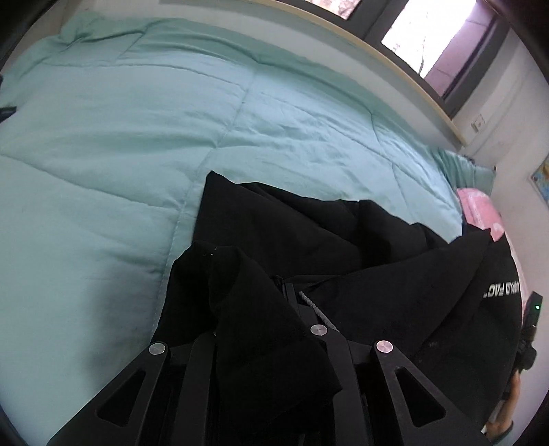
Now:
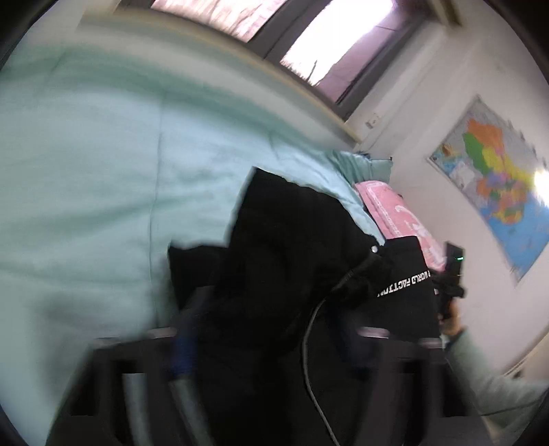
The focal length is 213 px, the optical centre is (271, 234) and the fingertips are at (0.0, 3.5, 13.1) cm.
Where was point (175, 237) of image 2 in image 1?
[230, 170]
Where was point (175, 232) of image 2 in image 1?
[231, 167]
